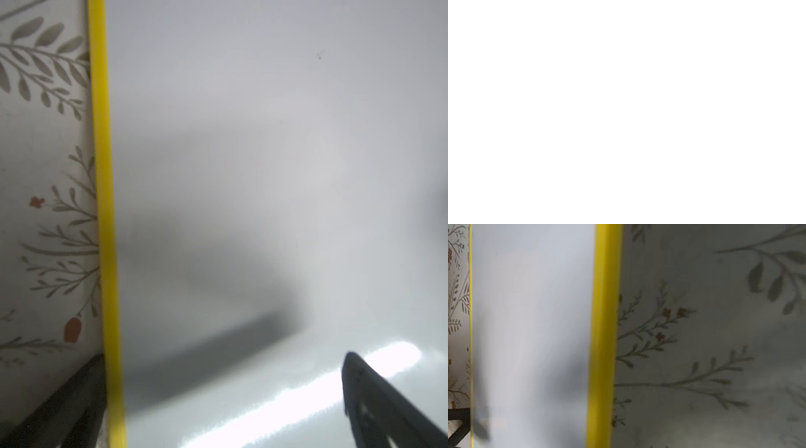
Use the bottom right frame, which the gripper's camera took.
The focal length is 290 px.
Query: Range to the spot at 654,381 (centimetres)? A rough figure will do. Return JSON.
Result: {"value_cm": 15}
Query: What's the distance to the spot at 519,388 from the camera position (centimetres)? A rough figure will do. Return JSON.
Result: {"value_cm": 14}
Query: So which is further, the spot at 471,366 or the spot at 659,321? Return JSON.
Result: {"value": "spot at 471,366"}
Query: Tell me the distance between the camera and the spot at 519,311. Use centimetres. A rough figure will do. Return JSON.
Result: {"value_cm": 14}
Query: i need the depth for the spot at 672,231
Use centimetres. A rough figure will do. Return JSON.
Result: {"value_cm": 15}
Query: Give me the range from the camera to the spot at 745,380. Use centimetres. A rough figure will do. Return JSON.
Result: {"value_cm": 13}
